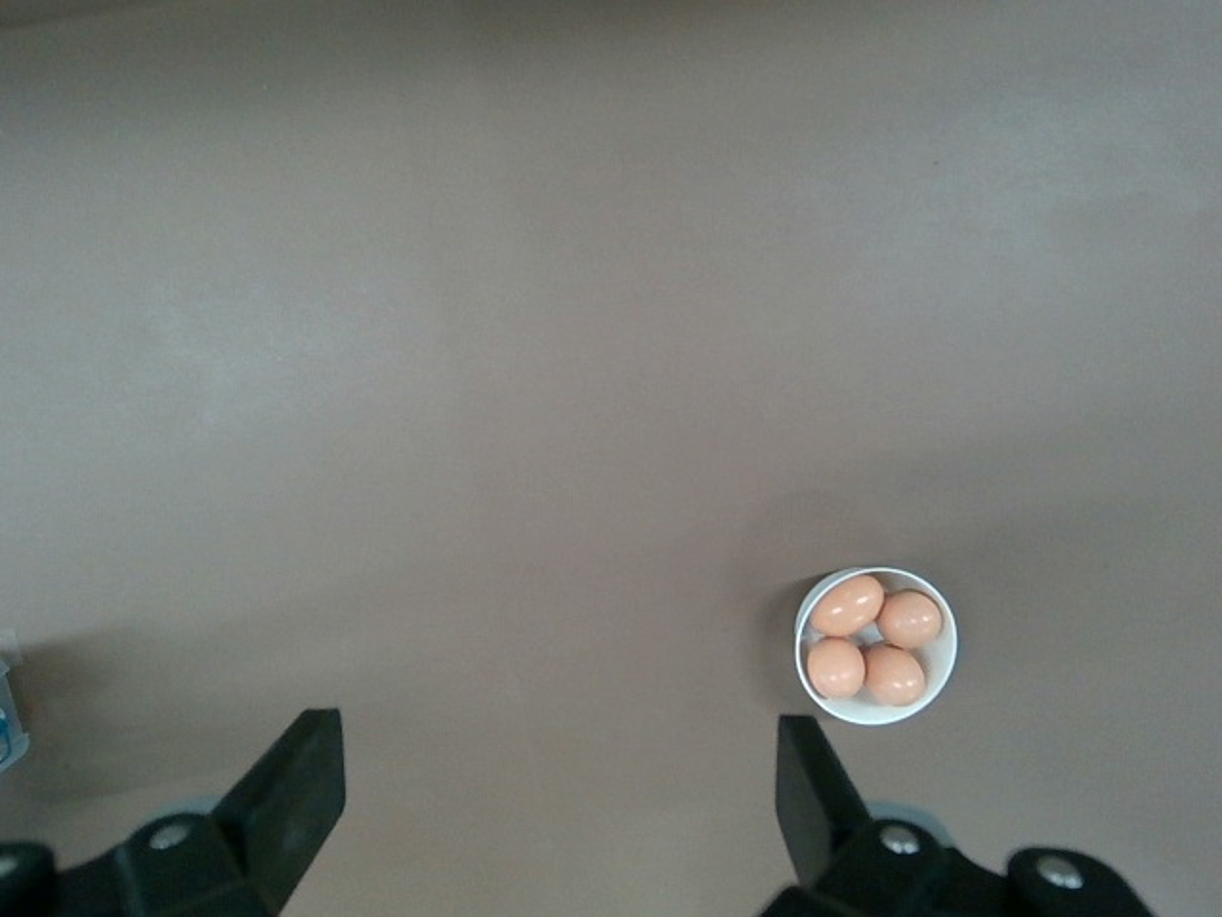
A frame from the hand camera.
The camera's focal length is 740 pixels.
### I'm about to grab the brown egg located at <909, 619>. How wide is it? Report lengths in cm.
4.3 cm.

### Estimate the distance between the camera and the white bowl. Report lengths in cm.
54.7 cm.

### What's the camera depth reading for the brown egg located at <909, 619>? Report lengths in cm.
53.1 cm.

### how far apart the white bowl located at <936, 658> and the brown egg located at <909, 619>
Report lengths in cm.
4.5 cm.

